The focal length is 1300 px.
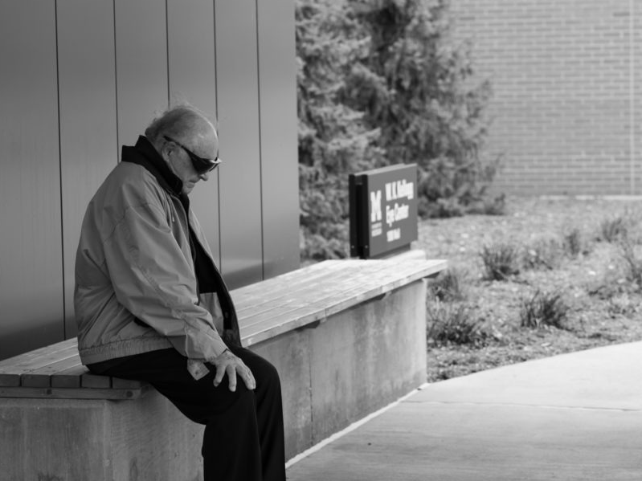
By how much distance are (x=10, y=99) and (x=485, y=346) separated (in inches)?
206

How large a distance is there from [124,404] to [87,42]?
5.83ft

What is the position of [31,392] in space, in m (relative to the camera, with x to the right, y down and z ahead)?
(-1.05, 0.55, 4.72)

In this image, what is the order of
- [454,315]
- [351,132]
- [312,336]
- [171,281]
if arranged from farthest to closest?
1. [351,132]
2. [454,315]
3. [312,336]
4. [171,281]

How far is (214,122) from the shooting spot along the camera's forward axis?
669 cm

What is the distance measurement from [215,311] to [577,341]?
515 centimetres

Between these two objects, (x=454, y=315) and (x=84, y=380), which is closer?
(x=84, y=380)

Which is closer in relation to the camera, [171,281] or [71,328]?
[171,281]

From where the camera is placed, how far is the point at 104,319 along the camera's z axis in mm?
4592

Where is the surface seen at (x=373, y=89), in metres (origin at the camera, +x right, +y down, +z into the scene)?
(0.71, -2.06, 17.67)

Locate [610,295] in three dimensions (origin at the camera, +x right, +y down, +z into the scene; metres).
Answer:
(2.49, 0.47, 11.17)

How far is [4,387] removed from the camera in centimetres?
472

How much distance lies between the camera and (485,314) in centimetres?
1057

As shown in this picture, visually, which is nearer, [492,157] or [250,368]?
[250,368]

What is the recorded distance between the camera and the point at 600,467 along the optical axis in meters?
5.94

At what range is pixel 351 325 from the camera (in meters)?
7.07

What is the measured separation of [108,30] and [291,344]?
67.8 inches

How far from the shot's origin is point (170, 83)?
6.51 m

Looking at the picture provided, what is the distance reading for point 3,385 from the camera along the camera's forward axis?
4.71 meters

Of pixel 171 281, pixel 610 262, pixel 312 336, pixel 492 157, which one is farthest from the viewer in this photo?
pixel 492 157

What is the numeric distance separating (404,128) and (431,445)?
38.7 ft

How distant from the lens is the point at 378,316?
294 inches

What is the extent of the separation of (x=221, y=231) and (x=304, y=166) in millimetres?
7986
